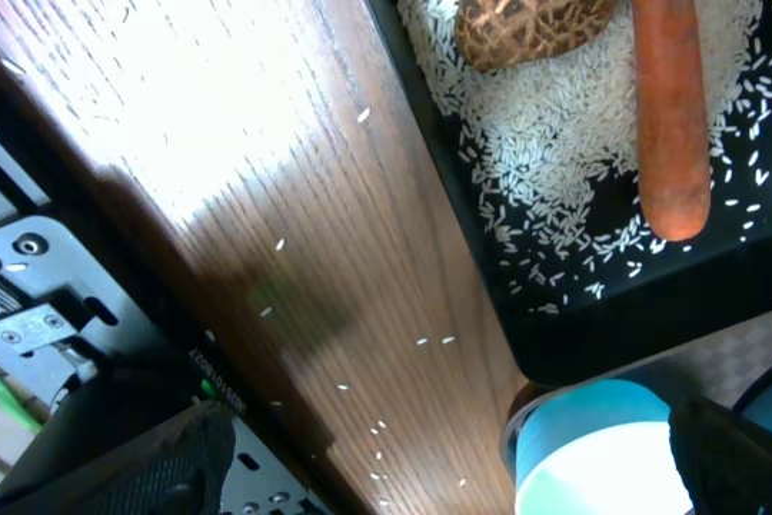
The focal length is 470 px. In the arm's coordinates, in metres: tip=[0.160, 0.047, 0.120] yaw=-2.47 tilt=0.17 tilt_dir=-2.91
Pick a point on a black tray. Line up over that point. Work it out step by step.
Black tray: pixel (704, 288)
Going straight down, the gripper lands at: (405, 185)
Error right in the picture: about 0.153 m
Error up in the picture: about -0.057 m
Picture right, in the arm's axes = (cos(yaw), sin(yaw)) = (cos(-2.47), sin(-2.47)) = (-0.783, -0.622)
Picture up, in the arm's axes = (-sin(yaw), cos(yaw)) = (0.622, -0.783)
Move = error right * picture right + error up * picture up = 0.153 * (-0.783, -0.622) + (-0.057) * (0.622, -0.783) = (-0.155, -0.051) m
Target = tip + move = (0.160, 0.047) + (-0.155, -0.051) = (0.005, -0.004) m
Distance to move = sqrt((-0.155)^2 + (-0.051)^2) = 0.163 m
Already lined up (within 0.02 m)? 0.163 >= 0.02, so no
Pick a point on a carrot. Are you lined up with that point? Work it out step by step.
Carrot: pixel (672, 135)
Going straight down, the gripper lands at: (405, 185)
Error right in the picture: about 0.103 m
Error up in the picture: about 0.029 m
Picture right, in the arm's axes = (cos(yaw), sin(yaw)) = (cos(-2.47), sin(-2.47)) = (-0.783, -0.622)
Picture up, in the arm's axes = (-sin(yaw), cos(yaw)) = (0.622, -0.783)
Move = error right * picture right + error up * picture up = 0.103 * (-0.783, -0.622) + 0.029 * (0.622, -0.783) = (-0.063, -0.087) m
Target = tip + move = (0.160, 0.047) + (-0.063, -0.087) = (0.097, -0.040) m
Distance to move = sqrt((-0.063)^2 + (-0.087)^2) = 0.107 m
Lined up (within 0.02 m)? 0.107 >= 0.02, so no
